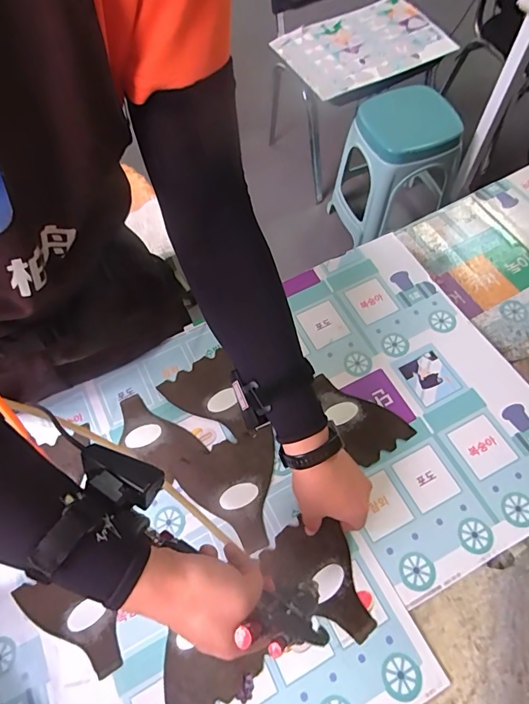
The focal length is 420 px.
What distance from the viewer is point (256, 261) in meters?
0.405

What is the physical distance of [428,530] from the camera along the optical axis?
1.632 feet

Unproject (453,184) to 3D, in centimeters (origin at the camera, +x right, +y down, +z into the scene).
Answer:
(64.9, -57.8, 143.7)

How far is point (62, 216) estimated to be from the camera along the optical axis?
1.011 ft

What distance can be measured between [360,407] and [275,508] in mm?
175

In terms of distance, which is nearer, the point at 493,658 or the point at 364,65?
the point at 493,658

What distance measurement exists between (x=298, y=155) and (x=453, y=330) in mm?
1251

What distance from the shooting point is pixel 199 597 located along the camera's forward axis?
12.23 inches

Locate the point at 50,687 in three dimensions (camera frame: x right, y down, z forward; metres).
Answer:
(-0.235, 0.368, 0.458)

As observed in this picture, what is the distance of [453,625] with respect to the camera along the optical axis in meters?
0.450

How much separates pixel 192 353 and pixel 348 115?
47.68 inches

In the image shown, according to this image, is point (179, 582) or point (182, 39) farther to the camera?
point (179, 582)

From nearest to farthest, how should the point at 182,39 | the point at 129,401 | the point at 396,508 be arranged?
1. the point at 182,39
2. the point at 396,508
3. the point at 129,401

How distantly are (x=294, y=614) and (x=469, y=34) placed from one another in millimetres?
2032

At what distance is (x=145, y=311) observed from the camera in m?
0.585

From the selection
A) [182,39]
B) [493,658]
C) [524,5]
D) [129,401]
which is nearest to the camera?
[182,39]

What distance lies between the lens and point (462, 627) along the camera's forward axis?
0.448m

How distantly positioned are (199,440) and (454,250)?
51.8 centimetres

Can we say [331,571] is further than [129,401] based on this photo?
No

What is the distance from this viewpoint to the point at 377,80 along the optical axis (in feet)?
4.560

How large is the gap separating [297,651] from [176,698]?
13.5 centimetres

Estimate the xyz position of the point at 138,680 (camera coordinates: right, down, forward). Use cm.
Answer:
(-13.7, 35.7, 45.4)

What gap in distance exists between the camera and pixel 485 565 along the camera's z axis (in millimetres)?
477
